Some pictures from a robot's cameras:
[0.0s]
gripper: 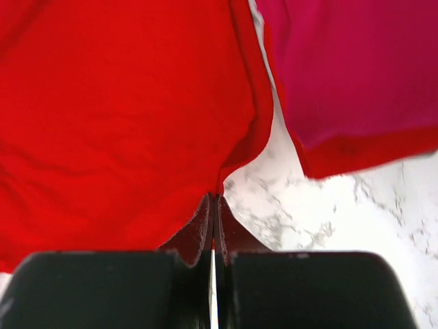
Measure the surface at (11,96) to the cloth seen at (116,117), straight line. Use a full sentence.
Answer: In the real scene, the surface at (11,96) and the cloth seen at (116,117) are separated by 14.5 centimeters, point to point.
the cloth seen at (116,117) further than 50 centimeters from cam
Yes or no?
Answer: no
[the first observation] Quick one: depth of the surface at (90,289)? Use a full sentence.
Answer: Along the camera's viewing axis, the surface at (90,289) is 3.1 centimeters out.
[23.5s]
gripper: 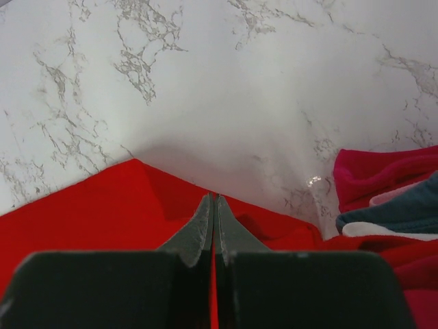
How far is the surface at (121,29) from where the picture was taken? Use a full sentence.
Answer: By my estimate, the surface at (121,29) is 23.3 centimeters from the camera.
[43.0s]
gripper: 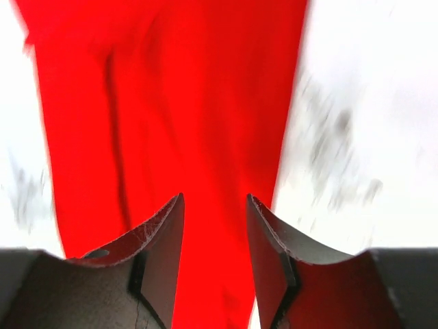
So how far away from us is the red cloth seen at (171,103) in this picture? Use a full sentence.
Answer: In camera coordinates, the red cloth seen at (171,103) has a depth of 20.2 centimeters.
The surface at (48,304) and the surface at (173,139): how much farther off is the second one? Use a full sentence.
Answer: Relative to the surface at (48,304), the surface at (173,139) is further back by 17.2 centimeters.
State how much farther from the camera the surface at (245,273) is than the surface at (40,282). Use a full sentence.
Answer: Subtracting the depth of the surface at (40,282) from that of the surface at (245,273) gives 17.0 centimeters.
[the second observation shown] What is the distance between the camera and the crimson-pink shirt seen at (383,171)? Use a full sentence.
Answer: The z-distance from the camera to the crimson-pink shirt seen at (383,171) is 18.0 centimeters.
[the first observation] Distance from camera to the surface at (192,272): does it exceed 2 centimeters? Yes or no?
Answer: yes
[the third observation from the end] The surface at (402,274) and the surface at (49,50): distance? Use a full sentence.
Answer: The direct distance between the surface at (402,274) and the surface at (49,50) works out to 40.6 centimeters.
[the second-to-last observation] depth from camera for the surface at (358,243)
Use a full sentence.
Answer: The surface at (358,243) appears at a camera distance of 13.7 centimeters.
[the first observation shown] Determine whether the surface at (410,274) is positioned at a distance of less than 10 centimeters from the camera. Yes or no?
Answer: no
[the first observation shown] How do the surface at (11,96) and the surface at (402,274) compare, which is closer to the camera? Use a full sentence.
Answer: When the surface at (11,96) and the surface at (402,274) are compared by distance to the camera, the closer is the surface at (402,274).
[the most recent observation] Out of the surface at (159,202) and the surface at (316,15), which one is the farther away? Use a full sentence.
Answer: When the surface at (159,202) and the surface at (316,15) are compared by camera distance, the farther is the surface at (159,202).
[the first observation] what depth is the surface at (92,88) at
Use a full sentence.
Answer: The distance from the camera to the surface at (92,88) is 27.6 centimeters.
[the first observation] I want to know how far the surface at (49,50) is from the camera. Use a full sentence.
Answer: The surface at (49,50) has a depth from the camera of 28.5 centimeters.
